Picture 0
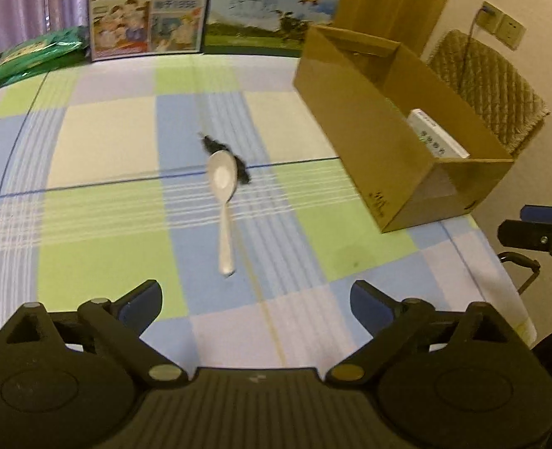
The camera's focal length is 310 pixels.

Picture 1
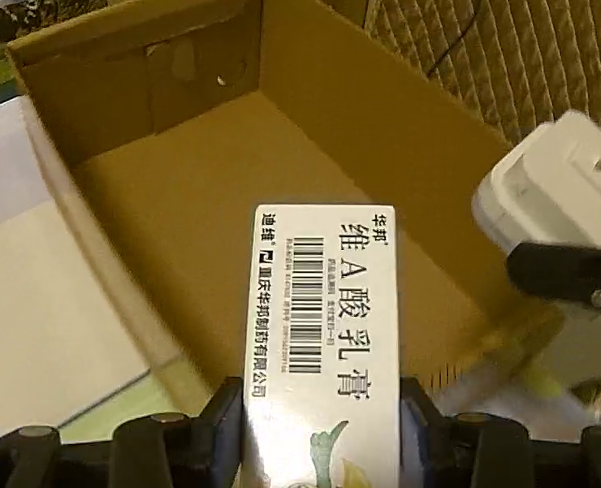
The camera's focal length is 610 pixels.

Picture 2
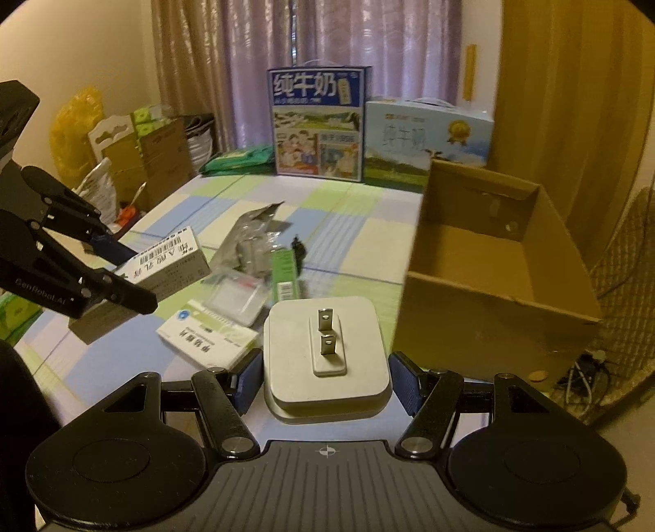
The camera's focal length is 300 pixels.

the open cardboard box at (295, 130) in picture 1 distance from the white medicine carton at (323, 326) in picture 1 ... 38.5 cm
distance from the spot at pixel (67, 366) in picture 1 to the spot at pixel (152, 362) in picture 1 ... 6.6 cm
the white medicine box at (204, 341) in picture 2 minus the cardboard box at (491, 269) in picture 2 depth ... -12.6 cm
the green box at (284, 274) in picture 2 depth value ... 38.0 cm
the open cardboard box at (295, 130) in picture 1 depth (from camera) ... 51.4 cm
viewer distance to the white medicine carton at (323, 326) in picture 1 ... 14.7 cm
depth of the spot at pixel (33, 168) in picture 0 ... 30.3 cm
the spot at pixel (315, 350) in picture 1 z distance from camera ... 14.4 cm
